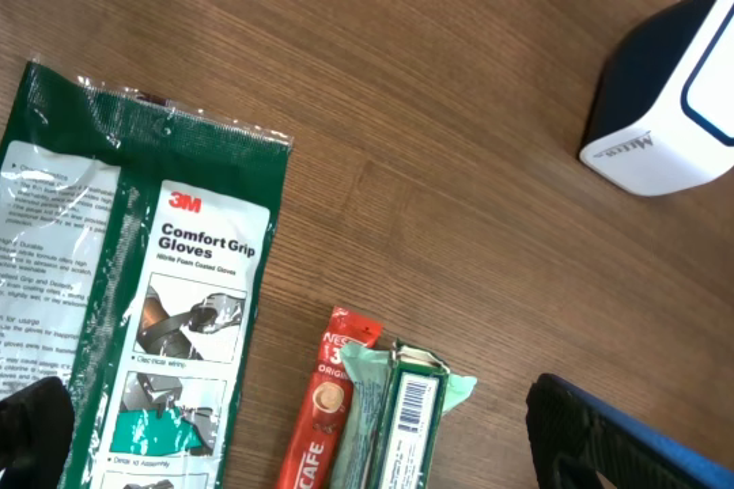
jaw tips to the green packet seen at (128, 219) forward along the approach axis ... 0.13 m
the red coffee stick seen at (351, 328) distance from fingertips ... 0.16 m
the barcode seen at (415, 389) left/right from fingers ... right 0.05 m
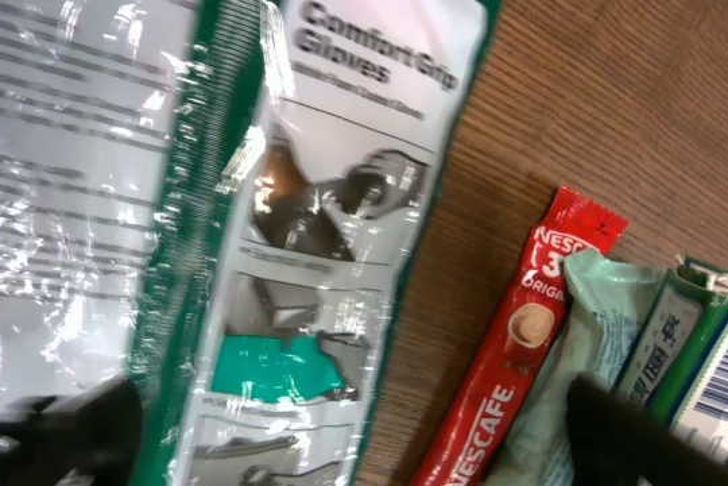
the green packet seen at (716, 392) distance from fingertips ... 0.10 m
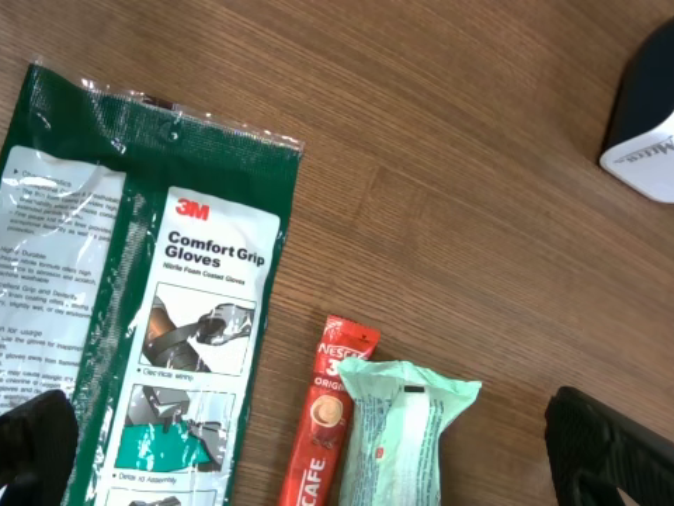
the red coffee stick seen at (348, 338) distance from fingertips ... 0.16 m
